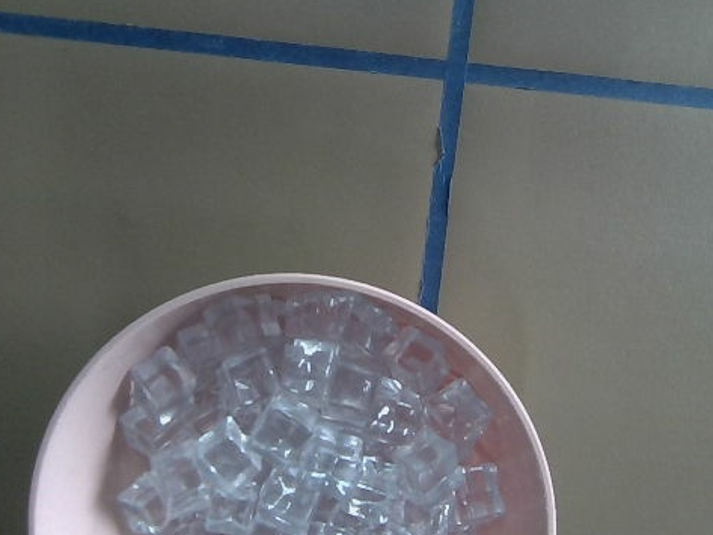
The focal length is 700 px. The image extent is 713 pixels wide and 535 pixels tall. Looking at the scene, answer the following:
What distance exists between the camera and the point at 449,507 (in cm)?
31.4

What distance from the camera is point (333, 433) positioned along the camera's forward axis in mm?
310

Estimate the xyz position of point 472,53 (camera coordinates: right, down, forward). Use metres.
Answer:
(0.058, -0.107, 0.342)

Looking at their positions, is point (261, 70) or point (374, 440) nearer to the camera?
point (374, 440)

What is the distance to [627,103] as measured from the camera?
34.1 cm

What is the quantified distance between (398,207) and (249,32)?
0.376 ft

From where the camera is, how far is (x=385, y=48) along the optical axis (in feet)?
1.129

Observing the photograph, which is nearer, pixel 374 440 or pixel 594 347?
pixel 374 440

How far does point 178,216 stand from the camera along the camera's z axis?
360 millimetres

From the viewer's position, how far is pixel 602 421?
0.360 metres

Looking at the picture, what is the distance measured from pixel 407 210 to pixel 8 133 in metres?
0.205

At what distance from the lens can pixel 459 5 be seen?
1.114 ft

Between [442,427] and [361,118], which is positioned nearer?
[442,427]

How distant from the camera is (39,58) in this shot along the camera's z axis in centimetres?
35.4

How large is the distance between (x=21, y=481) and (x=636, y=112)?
371 mm

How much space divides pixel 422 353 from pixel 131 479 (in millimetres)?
144

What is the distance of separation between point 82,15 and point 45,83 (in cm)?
3.9

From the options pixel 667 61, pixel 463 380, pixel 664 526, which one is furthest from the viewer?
pixel 664 526

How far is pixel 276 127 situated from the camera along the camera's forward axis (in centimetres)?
35.1

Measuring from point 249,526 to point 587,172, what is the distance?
0.232 m

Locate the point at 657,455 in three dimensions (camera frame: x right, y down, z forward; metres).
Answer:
(0.158, 0.099, 0.361)

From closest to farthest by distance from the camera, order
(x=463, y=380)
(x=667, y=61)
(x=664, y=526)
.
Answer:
1. (x=463, y=380)
2. (x=667, y=61)
3. (x=664, y=526)

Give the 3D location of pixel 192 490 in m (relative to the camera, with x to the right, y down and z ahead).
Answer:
(-0.071, 0.097, 0.311)
